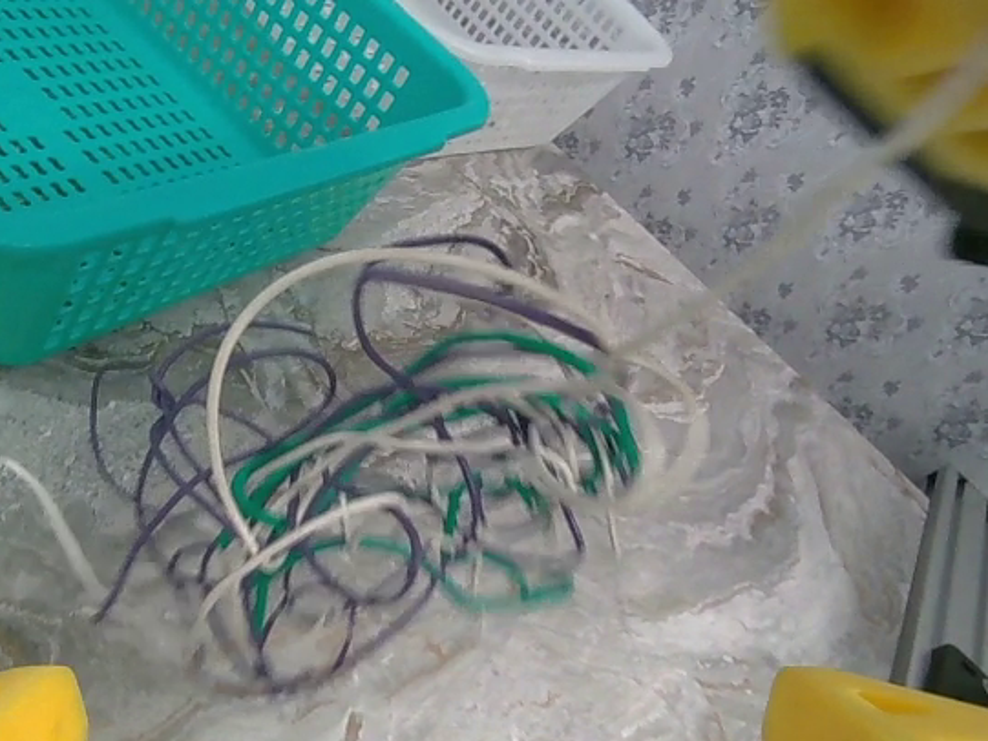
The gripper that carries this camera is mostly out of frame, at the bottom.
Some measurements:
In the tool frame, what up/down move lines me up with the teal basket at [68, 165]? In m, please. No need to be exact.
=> It's 0.04 m up in the gripper's frame.
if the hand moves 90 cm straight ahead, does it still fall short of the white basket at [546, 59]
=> no
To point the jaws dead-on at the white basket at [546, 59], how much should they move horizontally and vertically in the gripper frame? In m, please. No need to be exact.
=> Shift 0.07 m right and 0.09 m up.
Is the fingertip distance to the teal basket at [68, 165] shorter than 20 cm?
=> no
